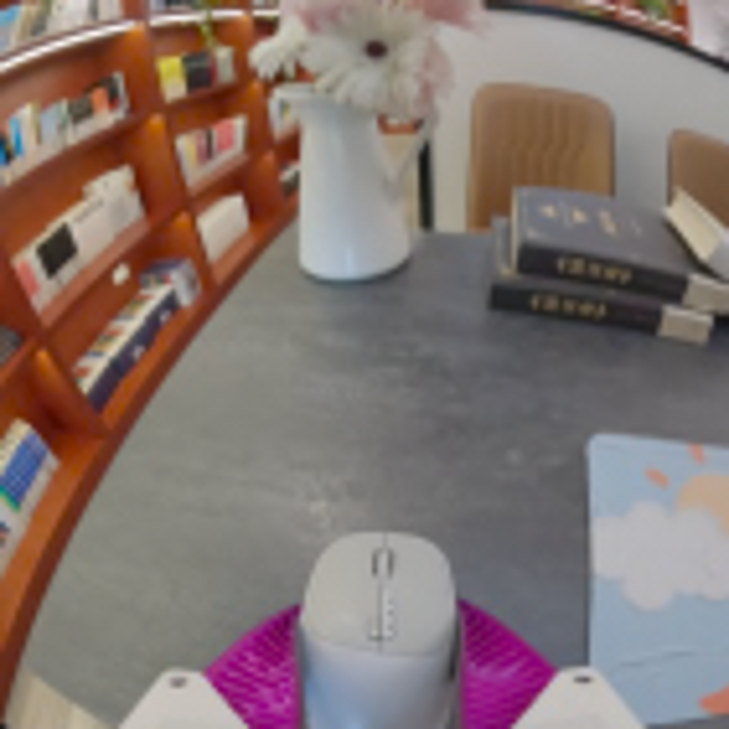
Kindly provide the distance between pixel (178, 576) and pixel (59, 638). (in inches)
about 4.4 in
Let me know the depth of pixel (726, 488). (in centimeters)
about 24.3 cm
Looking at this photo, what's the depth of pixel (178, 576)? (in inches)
about 9.8 in
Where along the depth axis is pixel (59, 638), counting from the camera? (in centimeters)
about 21.2 cm
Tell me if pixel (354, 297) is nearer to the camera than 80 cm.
yep
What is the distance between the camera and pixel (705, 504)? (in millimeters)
about 238 mm
